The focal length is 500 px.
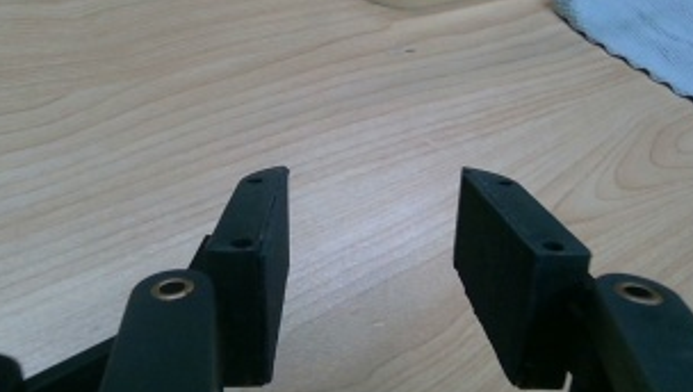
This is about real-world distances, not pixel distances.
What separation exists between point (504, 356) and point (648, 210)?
0.537 feet

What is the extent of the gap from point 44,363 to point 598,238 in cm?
19.1

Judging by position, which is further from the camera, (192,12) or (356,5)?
(356,5)

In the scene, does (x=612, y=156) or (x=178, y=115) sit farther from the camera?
(x=612, y=156)

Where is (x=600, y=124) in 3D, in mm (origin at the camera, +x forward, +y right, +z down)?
(242, 122, -35)

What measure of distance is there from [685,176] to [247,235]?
231mm

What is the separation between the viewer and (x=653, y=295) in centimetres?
6.9

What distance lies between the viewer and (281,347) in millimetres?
142

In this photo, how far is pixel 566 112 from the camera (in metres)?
0.24

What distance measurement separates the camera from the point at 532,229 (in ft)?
0.27

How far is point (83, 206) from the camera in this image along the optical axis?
155 mm

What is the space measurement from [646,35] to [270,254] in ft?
1.05

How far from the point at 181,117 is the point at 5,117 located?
0.197 ft

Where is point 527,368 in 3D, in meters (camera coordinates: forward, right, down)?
(0.080, 0.028, 0.027)

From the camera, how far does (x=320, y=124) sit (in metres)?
0.20

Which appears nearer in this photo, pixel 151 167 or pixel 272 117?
pixel 151 167

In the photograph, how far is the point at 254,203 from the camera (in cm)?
8.8

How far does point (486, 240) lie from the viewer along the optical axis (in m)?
0.09

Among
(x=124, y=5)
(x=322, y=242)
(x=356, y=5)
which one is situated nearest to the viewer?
(x=322, y=242)

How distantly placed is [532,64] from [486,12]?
0.157 feet

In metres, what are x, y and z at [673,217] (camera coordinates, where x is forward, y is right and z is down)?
(0.213, 0.137, 0.009)

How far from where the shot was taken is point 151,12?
0.22 m

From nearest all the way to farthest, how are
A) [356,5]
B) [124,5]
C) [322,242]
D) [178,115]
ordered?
[322,242]
[178,115]
[124,5]
[356,5]
